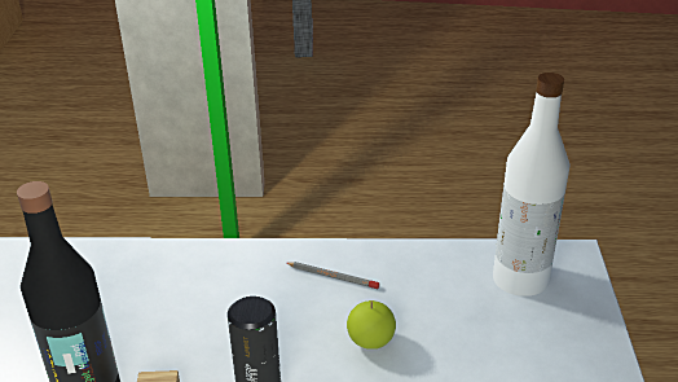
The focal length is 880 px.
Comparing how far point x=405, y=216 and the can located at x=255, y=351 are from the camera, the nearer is the can located at x=255, y=351.
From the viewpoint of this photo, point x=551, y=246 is 113.2 centimetres away.
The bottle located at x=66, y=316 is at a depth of 90.1 centimetres.
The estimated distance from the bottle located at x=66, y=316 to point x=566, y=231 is 202.3 centimetres.
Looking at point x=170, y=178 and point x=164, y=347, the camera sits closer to point x=164, y=347.
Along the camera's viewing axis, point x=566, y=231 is 267.6 centimetres out.
